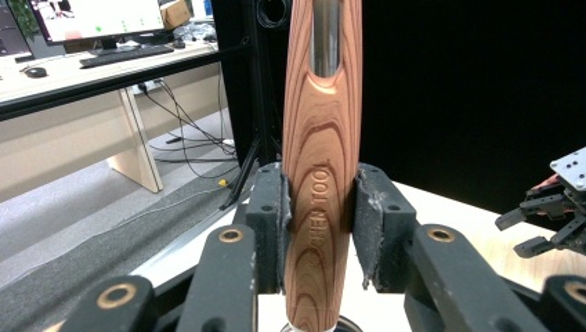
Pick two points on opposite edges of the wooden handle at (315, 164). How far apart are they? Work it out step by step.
Real size ≈ 2.3 cm
Opposite edges: (283, 163), (356, 166)
Size in pixels = √((356 - 283)² + (166 - 163)²) = 73 px
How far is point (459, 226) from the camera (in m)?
0.561
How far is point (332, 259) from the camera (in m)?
0.104
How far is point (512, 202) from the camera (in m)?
0.824
